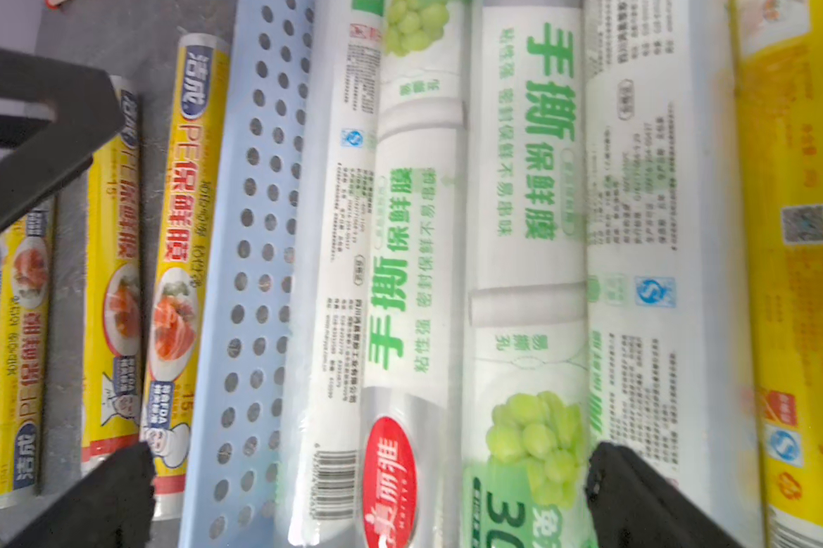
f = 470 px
how far r the fingers from the basket at column 259, row 162 Looks like 18 cm.
how far r the fingers from the plain white rolls at column 652, row 90 Looks like 15 cm.
